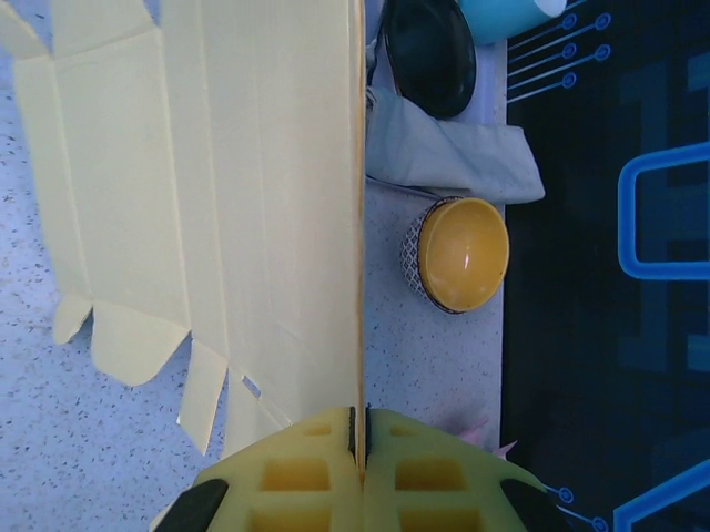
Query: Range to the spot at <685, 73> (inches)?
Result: 17.1 inches
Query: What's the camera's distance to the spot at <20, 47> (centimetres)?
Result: 23.6 centimetres
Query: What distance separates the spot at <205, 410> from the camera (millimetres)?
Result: 197 millimetres
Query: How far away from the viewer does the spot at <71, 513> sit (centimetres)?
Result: 29.6 centimetres
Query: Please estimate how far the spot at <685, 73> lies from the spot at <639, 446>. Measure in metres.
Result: 0.386 metres
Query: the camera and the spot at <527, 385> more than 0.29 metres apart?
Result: Yep
